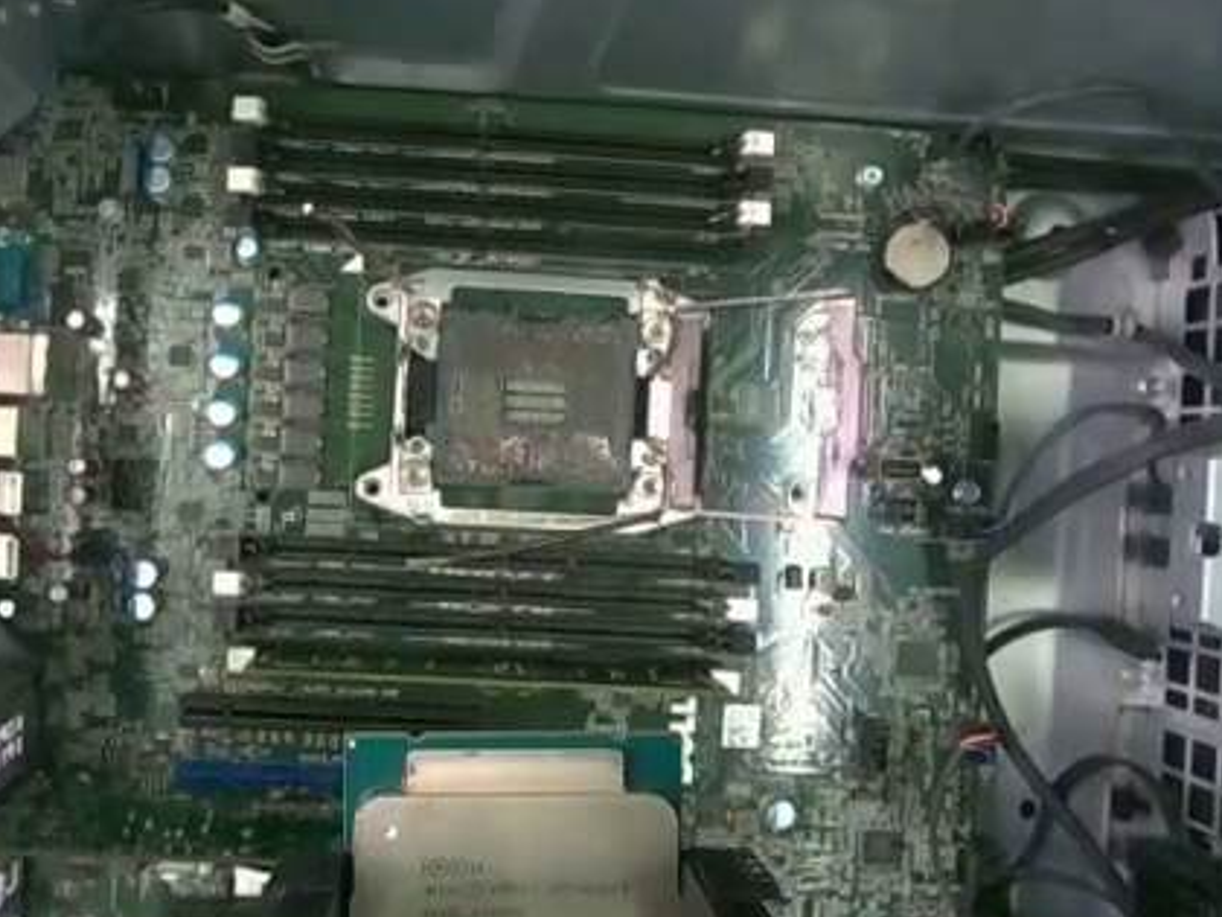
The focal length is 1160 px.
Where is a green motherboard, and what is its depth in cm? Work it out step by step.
Position in the image: (443, 414)
Endpoints: (20, 546), (951, 558)
Apparent size = sqrt((951 - 20)**2 + (558 - 546)**2) = 931 px
True size ~ 28.2 cm
Distance from the camera = focal length * true size / apparent size = 1160 * 28.2 / 931 = 35.1 cm
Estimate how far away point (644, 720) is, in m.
0.350
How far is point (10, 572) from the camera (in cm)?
32.6
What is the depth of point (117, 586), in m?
0.342
